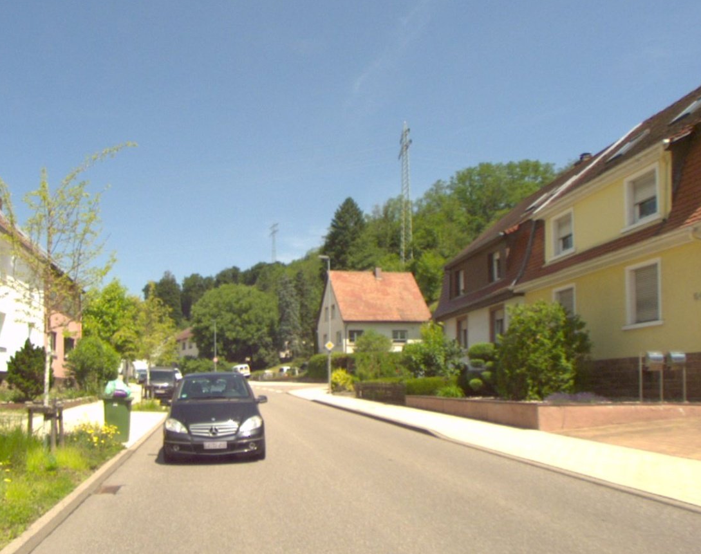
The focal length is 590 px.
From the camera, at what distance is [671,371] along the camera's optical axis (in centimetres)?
1441

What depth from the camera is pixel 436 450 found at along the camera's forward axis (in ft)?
39.5

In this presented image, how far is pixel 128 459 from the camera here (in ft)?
32.9

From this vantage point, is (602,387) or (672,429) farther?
(602,387)

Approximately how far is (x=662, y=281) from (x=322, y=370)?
3987 cm

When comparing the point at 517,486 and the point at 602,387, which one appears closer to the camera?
the point at 517,486

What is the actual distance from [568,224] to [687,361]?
6911 millimetres

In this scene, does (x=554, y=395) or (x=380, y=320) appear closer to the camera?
(x=554, y=395)

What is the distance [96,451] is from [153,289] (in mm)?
15016

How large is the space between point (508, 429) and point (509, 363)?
3.60 metres

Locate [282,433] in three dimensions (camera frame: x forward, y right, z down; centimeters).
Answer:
(1511, -186, 412)

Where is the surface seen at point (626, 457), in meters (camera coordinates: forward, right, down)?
(10.50, 4.39, 3.06)

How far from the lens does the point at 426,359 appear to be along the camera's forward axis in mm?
22333

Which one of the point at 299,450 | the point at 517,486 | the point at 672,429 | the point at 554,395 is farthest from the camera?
the point at 554,395

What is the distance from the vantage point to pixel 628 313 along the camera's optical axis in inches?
702

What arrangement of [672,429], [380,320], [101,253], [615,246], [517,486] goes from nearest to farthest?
[517,486]
[101,253]
[672,429]
[615,246]
[380,320]

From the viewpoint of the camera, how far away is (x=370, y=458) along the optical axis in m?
10.8

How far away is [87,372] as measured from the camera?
89.0 feet

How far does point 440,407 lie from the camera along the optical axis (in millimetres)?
18646

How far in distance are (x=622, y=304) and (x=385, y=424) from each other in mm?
7121

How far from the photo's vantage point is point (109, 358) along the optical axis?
31.7 metres

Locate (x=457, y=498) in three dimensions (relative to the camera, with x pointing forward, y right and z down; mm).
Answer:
(7521, 1307, 2810)

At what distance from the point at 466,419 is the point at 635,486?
8.52 metres
